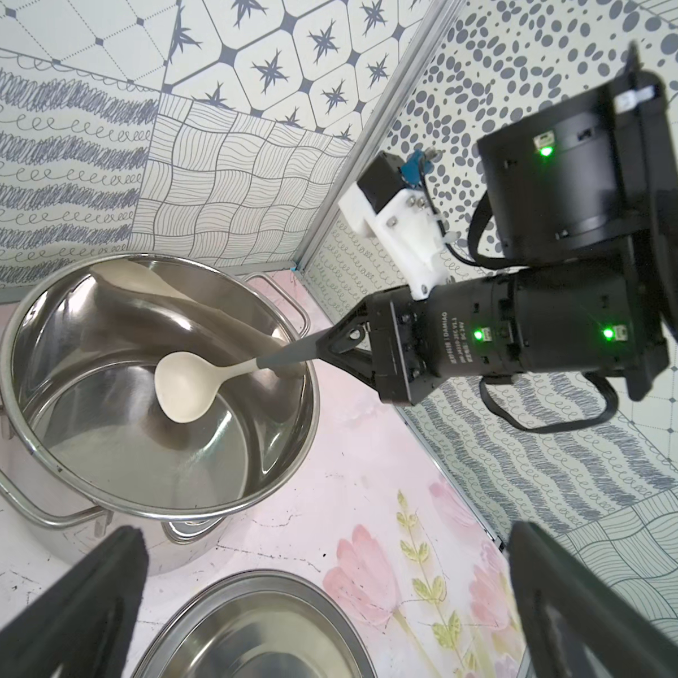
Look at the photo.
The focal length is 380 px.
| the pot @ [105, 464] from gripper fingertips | 39.9 centimeters. |
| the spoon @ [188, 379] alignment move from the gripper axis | Left by 16.3 centimeters / down by 16.4 centimeters. |
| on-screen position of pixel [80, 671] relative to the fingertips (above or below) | Below. |
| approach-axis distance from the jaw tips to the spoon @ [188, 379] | 31.4 centimeters. |
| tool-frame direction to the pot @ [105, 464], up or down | Down. |
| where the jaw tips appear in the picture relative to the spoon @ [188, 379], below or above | Below. |
